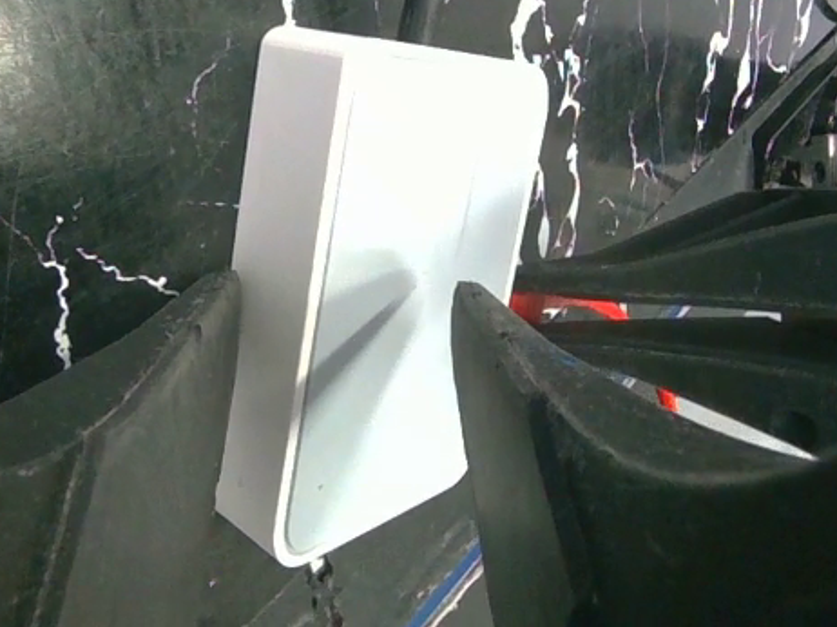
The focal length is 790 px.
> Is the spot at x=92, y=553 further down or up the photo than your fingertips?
down
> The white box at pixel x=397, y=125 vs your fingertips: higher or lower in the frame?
higher
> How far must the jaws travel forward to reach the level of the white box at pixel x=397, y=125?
0.018 m
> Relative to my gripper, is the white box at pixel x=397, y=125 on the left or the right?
right
